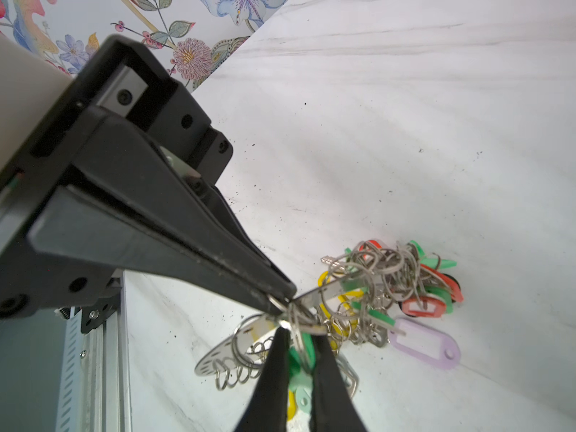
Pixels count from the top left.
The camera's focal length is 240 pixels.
How far from the camera would you say the point at (425, 322) is?
19.1 cm
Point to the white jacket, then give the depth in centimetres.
not in view
Need depth of the point at (203, 224) from the camera.
8.0 cm
Where in the image do you see a desk, and how far from the camera (in centimetres)?
(485, 149), 21.6 cm
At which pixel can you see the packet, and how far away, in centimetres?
not in this picture
